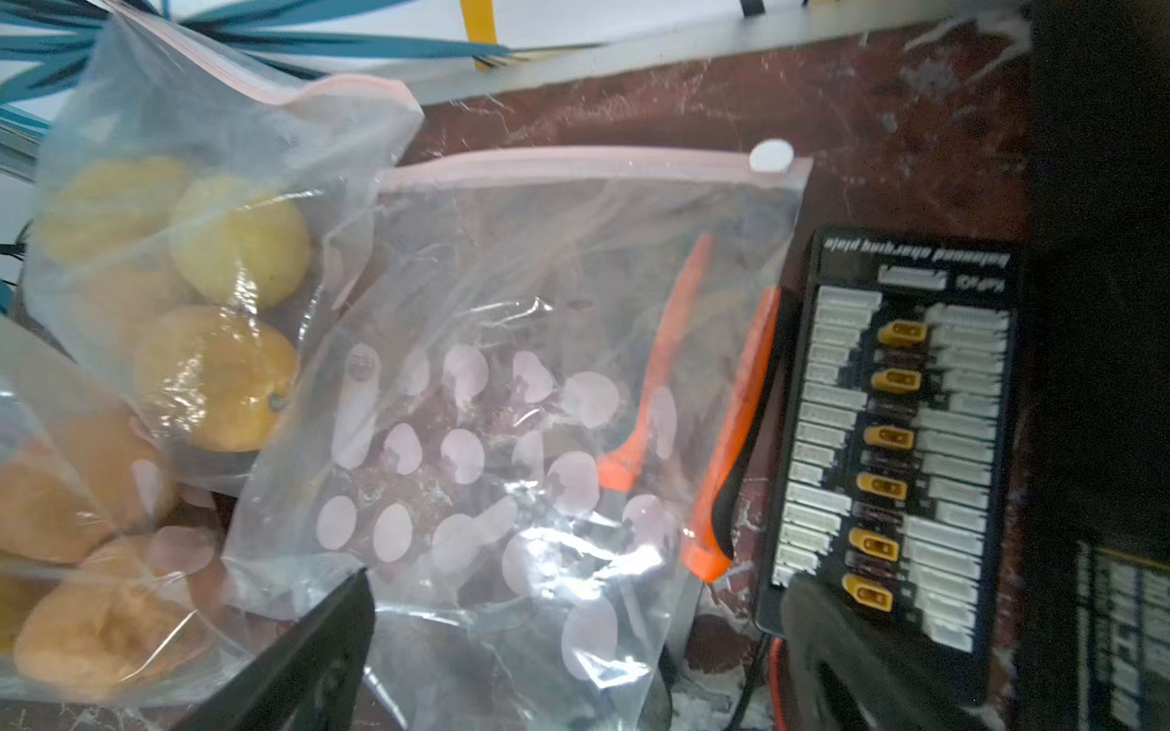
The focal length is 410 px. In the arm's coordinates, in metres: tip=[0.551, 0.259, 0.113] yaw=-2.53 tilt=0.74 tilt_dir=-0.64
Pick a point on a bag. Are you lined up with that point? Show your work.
Bag: pixel (489, 458)
Going straight down, the gripper lands at: (627, 542)
Offset right in the picture ≈ -0.070 m
Offset up in the picture ≈ 0.031 m
Picture right, in the arm's axes = (cos(yaw), sin(yaw)) = (cos(-2.53), sin(-2.53)) = (-0.819, -0.574)
Picture up, in the arm's axes = (-sin(yaw), cos(yaw)) = (0.574, -0.819)
Move = offset right · picture right + offset up · picture up = -0.070 · (-0.819, -0.574) + 0.031 · (0.574, -0.819) = (0.075, 0.015) m
Target = tip + move = (0.551, 0.259) + (0.075, 0.015) = (0.626, 0.274) m
Length of the move = √(0.075² + 0.015²) = 0.076 m
Lined up (within 0.02 m)? 0.076 ≥ 0.02, so no
